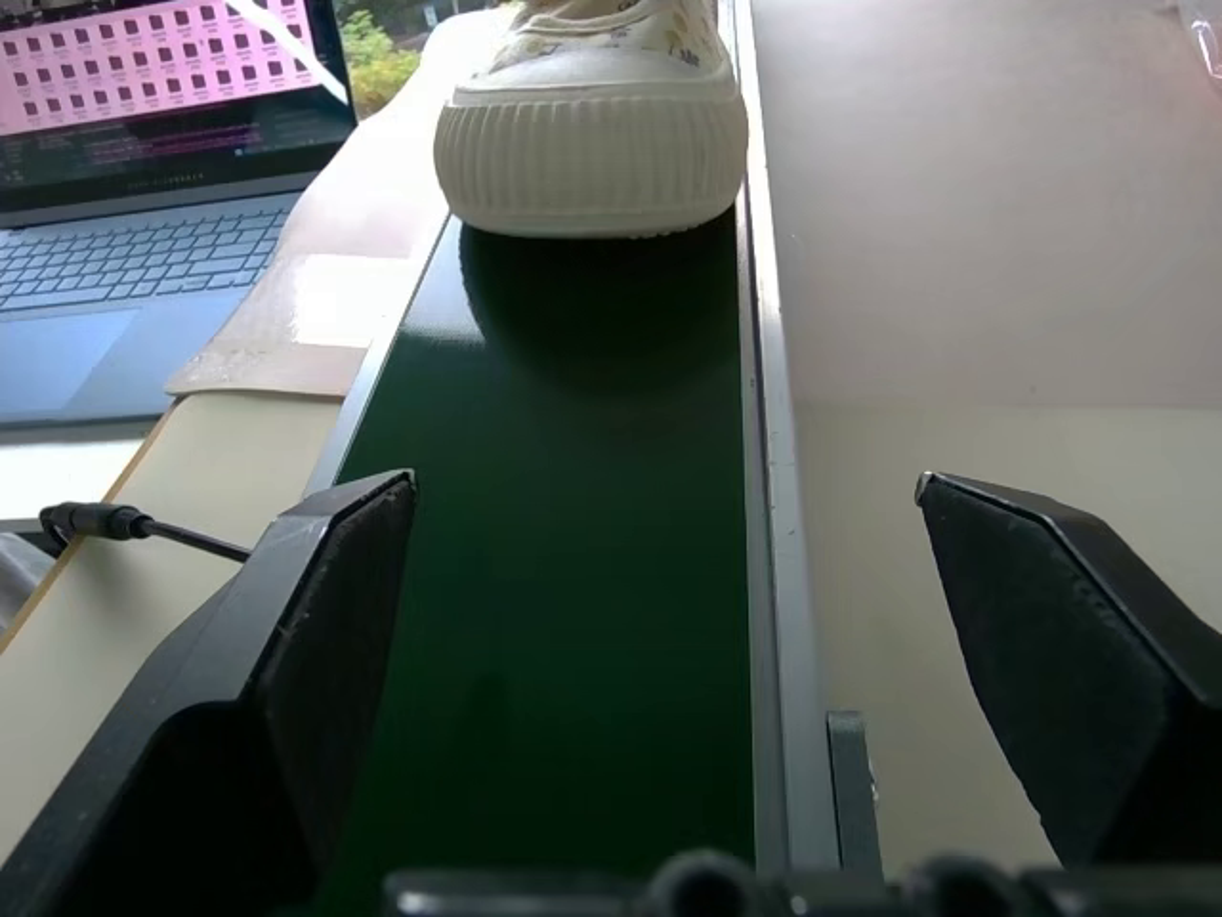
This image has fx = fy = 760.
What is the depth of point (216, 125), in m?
0.474
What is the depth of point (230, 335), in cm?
27.3
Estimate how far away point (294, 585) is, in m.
0.066
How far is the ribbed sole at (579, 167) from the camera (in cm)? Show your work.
Real size ≈ 7.5 cm
Edges: (438, 169), (743, 165)
Apparent size = √((743 - 438)² + (169 - 165)²) = 305 px
Depth = focal length · real size / apparent size = 760 · 7.5 / 305 = 18.7 cm
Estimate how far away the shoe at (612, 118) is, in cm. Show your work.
Real size ≈ 7.5 cm
Edges: (440, 118), (745, 118)
Apparent size = 745 - 440 = 305 px
Depth = focal length · real size / apparent size = 760 · 7.5 / 305 = 18.7 cm
